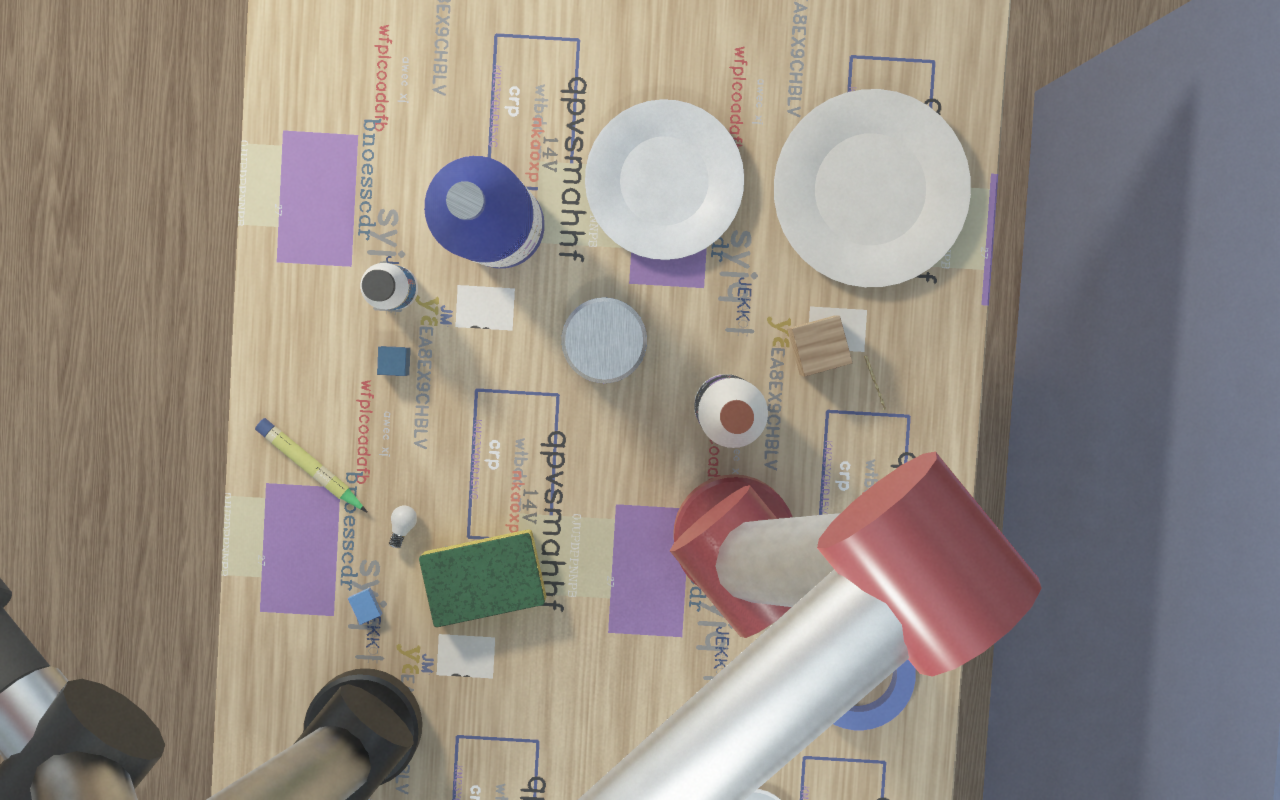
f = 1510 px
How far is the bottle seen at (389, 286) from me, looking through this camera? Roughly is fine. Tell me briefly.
Approximately 142 cm.

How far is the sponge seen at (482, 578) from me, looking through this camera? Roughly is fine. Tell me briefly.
Approximately 151 cm.

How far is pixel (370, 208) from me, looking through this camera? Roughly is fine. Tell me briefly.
Approximately 152 cm.

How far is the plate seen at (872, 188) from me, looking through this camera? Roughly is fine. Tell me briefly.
Approximately 152 cm.

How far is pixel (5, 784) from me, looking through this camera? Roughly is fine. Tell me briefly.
Approximately 109 cm.

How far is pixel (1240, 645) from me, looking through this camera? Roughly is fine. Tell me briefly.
Approximately 149 cm.

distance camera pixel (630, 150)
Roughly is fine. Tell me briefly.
Close to 151 cm.

